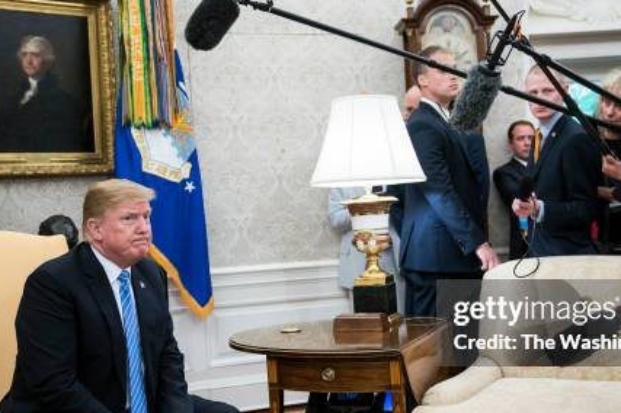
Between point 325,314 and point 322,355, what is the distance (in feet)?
7.56

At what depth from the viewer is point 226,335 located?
186 inches

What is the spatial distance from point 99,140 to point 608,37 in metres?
3.12

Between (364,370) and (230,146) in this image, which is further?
(230,146)

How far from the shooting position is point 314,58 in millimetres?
4867

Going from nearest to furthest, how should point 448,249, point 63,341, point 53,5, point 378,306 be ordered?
point 63,341
point 378,306
point 448,249
point 53,5

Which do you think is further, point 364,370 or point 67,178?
point 67,178

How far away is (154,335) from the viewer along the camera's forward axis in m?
2.55

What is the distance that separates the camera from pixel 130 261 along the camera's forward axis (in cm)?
249

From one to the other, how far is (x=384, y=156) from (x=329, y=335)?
63 centimetres

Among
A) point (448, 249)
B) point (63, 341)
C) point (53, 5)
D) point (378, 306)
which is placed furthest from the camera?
point (53, 5)

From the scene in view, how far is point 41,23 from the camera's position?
168 inches

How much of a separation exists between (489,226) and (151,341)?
2936mm

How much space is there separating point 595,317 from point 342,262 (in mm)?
1892

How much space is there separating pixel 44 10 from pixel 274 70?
1236 millimetres

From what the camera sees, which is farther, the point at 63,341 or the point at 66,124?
the point at 66,124

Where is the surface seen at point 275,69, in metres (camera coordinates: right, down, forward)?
(-0.19, -0.77, 4.81)

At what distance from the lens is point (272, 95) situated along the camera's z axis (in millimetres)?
4809

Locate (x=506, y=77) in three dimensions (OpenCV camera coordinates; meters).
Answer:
(1.18, -0.77, 5.09)

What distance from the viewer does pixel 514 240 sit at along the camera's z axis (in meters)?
4.73

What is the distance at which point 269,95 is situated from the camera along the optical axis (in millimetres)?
4806

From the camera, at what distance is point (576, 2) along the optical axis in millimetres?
5224

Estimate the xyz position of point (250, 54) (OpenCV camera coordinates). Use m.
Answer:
(-0.33, -0.84, 4.77)
